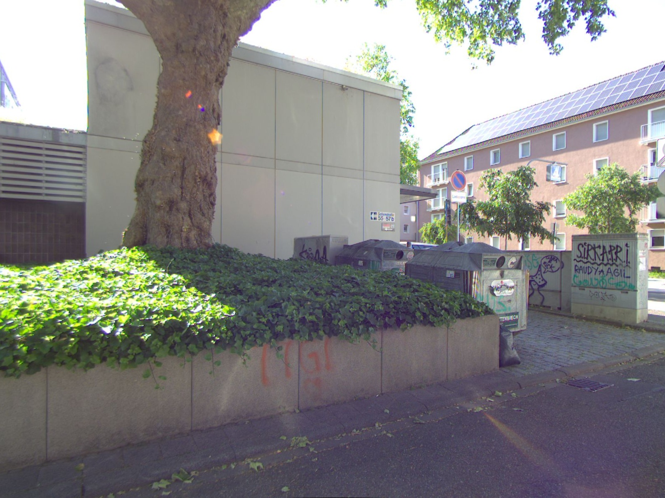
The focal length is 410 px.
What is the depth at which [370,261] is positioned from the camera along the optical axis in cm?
813

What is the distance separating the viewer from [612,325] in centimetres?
834

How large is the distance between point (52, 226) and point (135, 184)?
5457 millimetres

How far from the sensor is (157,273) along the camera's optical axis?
15.8ft

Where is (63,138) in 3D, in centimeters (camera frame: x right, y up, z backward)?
(-649, 256, -1002)

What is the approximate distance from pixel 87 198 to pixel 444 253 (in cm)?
882

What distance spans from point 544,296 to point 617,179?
16751mm

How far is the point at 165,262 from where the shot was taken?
573 cm

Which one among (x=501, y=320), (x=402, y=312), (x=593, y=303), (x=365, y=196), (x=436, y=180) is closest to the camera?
(x=402, y=312)

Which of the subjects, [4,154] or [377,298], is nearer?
[377,298]

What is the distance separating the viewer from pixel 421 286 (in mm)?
5316

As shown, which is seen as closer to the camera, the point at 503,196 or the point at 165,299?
the point at 165,299

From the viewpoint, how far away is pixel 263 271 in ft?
19.9

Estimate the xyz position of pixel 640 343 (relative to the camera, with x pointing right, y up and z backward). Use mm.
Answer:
(5273, -1555, -6905)

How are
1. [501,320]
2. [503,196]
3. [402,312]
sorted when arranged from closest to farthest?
[402,312], [501,320], [503,196]

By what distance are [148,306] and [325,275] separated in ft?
8.39

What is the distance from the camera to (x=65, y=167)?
1122 centimetres

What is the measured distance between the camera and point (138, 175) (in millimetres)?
6813

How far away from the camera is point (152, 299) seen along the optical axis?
368cm

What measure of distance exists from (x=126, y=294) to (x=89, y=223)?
25.1 ft

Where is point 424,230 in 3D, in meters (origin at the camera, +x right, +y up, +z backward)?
(9.93, 1.95, -43.96)

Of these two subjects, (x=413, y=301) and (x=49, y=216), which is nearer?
(x=413, y=301)

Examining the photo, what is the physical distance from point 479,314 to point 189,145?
5167 mm
